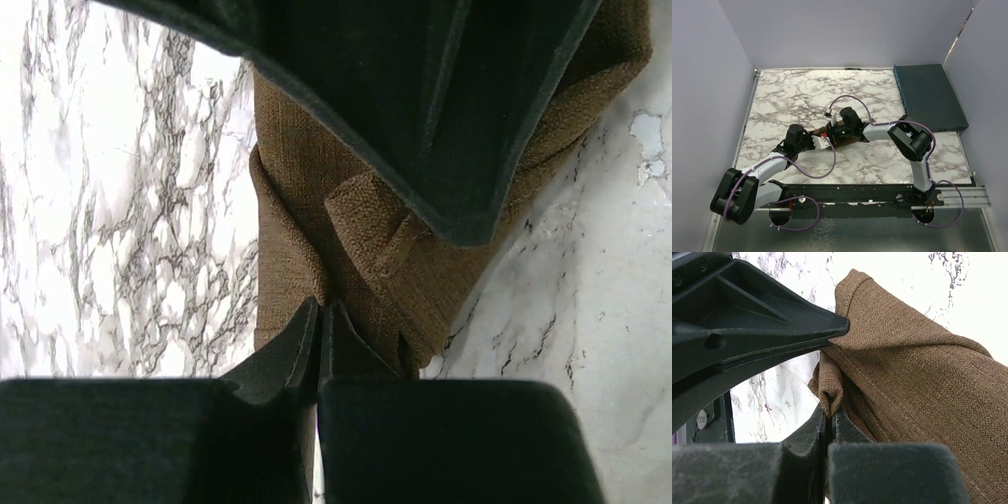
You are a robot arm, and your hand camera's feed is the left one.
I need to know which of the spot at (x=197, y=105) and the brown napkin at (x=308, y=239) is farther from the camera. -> The spot at (x=197, y=105) is further away.
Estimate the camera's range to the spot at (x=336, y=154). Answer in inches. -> Somewhere near 6.2 in.
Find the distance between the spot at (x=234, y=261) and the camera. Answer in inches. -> Depth: 9.3 in.
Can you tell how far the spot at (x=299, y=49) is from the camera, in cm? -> Roughly 7.8 cm from the viewpoint.
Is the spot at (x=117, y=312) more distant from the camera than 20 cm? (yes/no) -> Yes
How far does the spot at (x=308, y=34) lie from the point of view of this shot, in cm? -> About 7.8 cm.
